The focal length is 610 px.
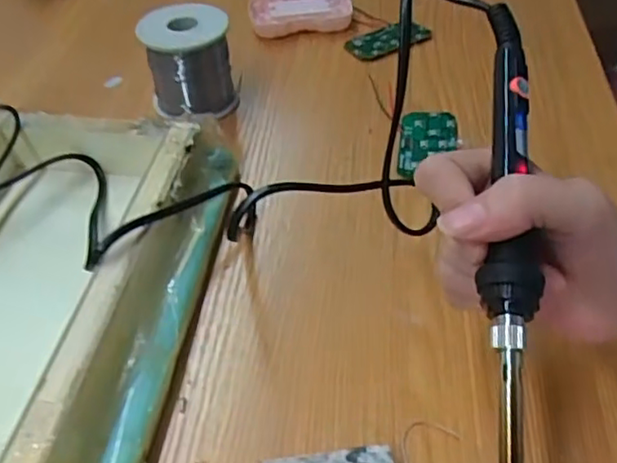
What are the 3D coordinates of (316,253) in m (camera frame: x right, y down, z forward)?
(0.005, 0.013, 0.351)

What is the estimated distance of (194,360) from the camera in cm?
30.8

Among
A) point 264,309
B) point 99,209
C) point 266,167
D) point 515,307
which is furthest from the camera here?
point 266,167

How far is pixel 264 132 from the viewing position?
17.31 inches

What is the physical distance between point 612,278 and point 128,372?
20.7 centimetres

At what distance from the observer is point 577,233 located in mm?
219

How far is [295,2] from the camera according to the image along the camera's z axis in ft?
1.77

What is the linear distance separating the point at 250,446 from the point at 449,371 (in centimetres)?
9.9

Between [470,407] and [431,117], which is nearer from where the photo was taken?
[470,407]

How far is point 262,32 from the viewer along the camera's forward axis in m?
0.52

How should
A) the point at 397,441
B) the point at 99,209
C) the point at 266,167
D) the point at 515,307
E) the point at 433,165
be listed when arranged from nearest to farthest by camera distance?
the point at 515,307, the point at 433,165, the point at 397,441, the point at 99,209, the point at 266,167

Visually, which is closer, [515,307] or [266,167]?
[515,307]

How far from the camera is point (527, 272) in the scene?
21.2cm

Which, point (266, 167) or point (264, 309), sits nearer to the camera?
point (264, 309)

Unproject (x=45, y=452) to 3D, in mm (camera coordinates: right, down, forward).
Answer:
(-97, 82, 231)

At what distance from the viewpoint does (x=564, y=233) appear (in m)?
0.22

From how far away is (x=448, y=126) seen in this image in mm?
424

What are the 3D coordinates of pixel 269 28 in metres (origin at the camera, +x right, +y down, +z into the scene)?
(-0.033, -0.175, 0.523)

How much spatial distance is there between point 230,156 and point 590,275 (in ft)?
0.76

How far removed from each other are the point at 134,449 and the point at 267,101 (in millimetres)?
282

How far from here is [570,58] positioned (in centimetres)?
51.9

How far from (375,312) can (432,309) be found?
1.17 inches

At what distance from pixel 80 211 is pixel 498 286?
258mm
